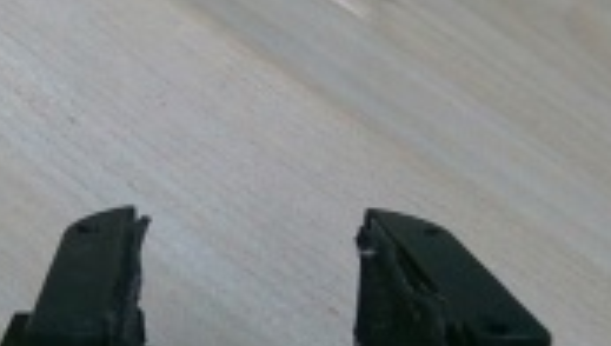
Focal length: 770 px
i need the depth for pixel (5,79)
around 6.1 in
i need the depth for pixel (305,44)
around 7.0 in
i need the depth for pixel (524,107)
around 7.1 in
